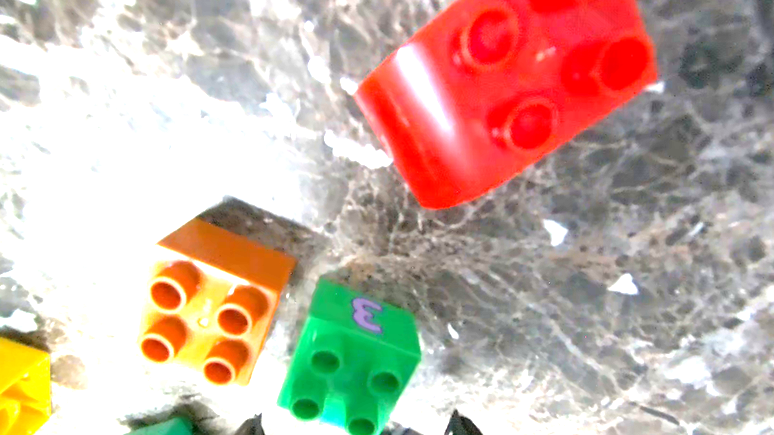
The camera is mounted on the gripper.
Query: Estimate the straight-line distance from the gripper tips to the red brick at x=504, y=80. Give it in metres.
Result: 0.091
